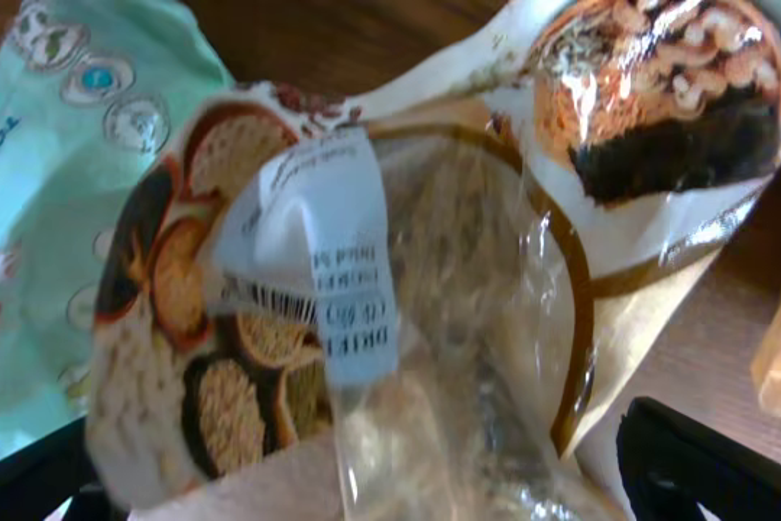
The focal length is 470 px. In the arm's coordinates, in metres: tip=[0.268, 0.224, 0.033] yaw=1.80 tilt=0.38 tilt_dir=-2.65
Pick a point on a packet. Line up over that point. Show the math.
Packet: at (107, 70)
Going straight down, the gripper lands at: (389, 427)
Offset right in the image ≈ -0.057 m
Offset up in the image ≈ 0.071 m
Image right, in the arm's axes = (cos(yaw), sin(yaw)) = (cos(1.80), sin(1.80)) = (-0.227, 0.974)
Image up, in the arm's axes = (-sin(yaw), cos(yaw)) = (-0.974, -0.227)
Move = offset right × image right + offset up × image up = -0.057 × (-0.227, 0.974) + 0.071 × (-0.974, -0.227) = (-0.056, -0.072) m
Target = tip + move = (0.268, 0.224) + (-0.056, -0.072) = (0.212, 0.152) m
Length of the move = √((-0.056)² + (-0.072)²) = 0.091 m
Lined up before the move (within 0.02 m)? 0.091 ≥ 0.02, so no
